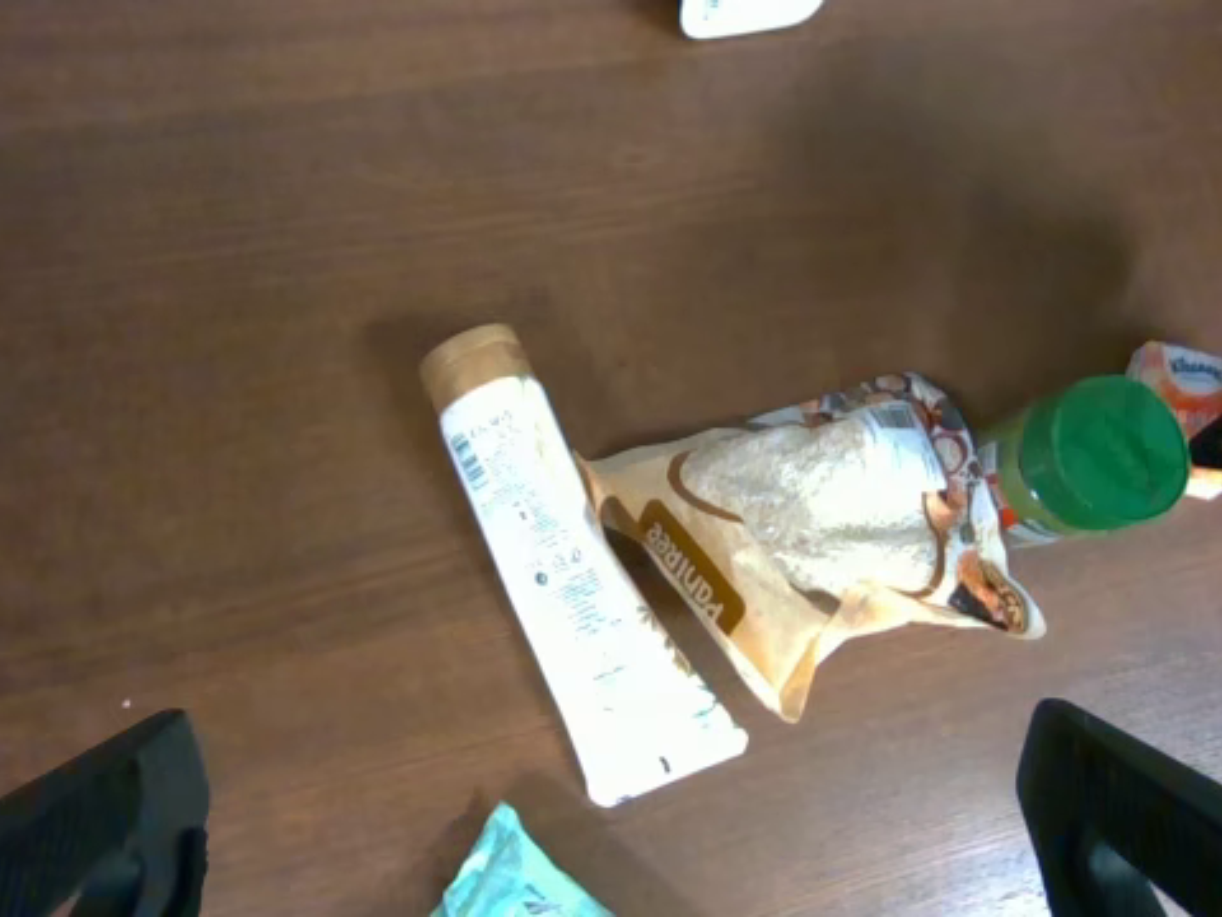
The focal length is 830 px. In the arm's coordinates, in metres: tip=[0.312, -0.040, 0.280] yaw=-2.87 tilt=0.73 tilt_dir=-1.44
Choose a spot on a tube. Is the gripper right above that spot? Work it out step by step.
Tube: at (653, 729)
Going straight down, the gripper lands at: (530, 699)
Error right in the picture ≈ 0.048 m
Error up in the picture ≈ -0.010 m
Picture right, in the arm's axes = (cos(yaw), sin(yaw)) = (cos(-2.87), sin(-2.87)) = (-0.963, -0.268)
Picture up, in the arm's axes = (-sin(yaw), cos(yaw)) = (0.268, -0.963)
Move = error right × picture right + error up × picture up = 0.048 × (-0.963, -0.268) + (-0.010) × (0.268, -0.963) = (-0.049, -0.003) m
Target = tip + move = (0.312, -0.040) + (-0.049, -0.003) = (0.263, -0.043) m
Length of the move = √((-0.049)² + (-0.003)²) = 0.049 m
Lined up (within 0.02 m)? 0.049 ≥ 0.02, so no
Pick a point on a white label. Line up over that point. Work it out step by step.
White label: at (889, 419)
Going straight down, the gripper lands at: (530, 699)
Error right in the picture ≈ 0.168 m
Error up in the picture ≈ 0.135 m
Picture right, in the arm's axes = (cos(yaw), sin(yaw)) = (cos(-2.87), sin(-2.87)) = (-0.963, -0.268)
Picture up, in the arm's axes = (-sin(yaw), cos(yaw)) = (0.268, -0.963)
Move = error right × picture right + error up × picture up = 0.168 × (-0.963, -0.268) + 0.135 × (0.268, -0.963) = (-0.126, -0.175) m
Target = tip + move = (0.312, -0.040) + (-0.126, -0.175) = (0.186, -0.215) m
Length of the move = √((-0.126)² + (-0.175)²) = 0.216 m
Lined up to begin with (within 0.02 m)? 0.216 ≥ 0.02, so no
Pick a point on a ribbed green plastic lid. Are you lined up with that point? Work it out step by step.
Ribbed green plastic lid: at (1106, 444)
Going straight down, the gripper lands at: (530, 699)
Error right in the picture ≈ 0.239 m
Error up in the picture ≈ 0.110 m
Picture right, in the arm's axes = (cos(yaw), sin(yaw)) = (cos(-2.87), sin(-2.87)) = (-0.963, -0.268)
Picture up, in the arm's axes = (-sin(yaw), cos(yaw)) = (0.268, -0.963)
Move = error right × picture right + error up × picture up = 0.239 × (-0.963, -0.268) + 0.110 × (0.268, -0.963) = (-0.201, -0.170) m
Target = tip + move = (0.312, -0.040) + (-0.201, -0.170) = (0.111, -0.210) m
Length of the move = √((-0.201)² + (-0.170)²) = 0.263 m
Lined up (within 0.02 m)? 0.263 ≥ 0.02, so no
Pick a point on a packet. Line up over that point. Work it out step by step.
Packet: at (810, 518)
Going straight down, the gripper lands at: (530, 699)
Error right in the picture ≈ 0.125 m
Error up in the picture ≈ 0.084 m
Picture right, in the arm's axes = (cos(yaw), sin(yaw)) = (cos(-2.87), sin(-2.87)) = (-0.963, -0.268)
Picture up, in the arm's axes = (-sin(yaw), cos(yaw)) = (0.268, -0.963)
Move = error right × picture right + error up × picture up = 0.125 × (-0.963, -0.268) + 0.084 × (0.268, -0.963) = (-0.098, -0.114) m
Target = tip + move = (0.312, -0.040) + (-0.098, -0.114) = (0.214, -0.154) m
Length of the move = √((-0.098)² + (-0.114)²) = 0.150 m
Lined up to begin with (within 0.02 m)? 0.150 ≥ 0.02, so no
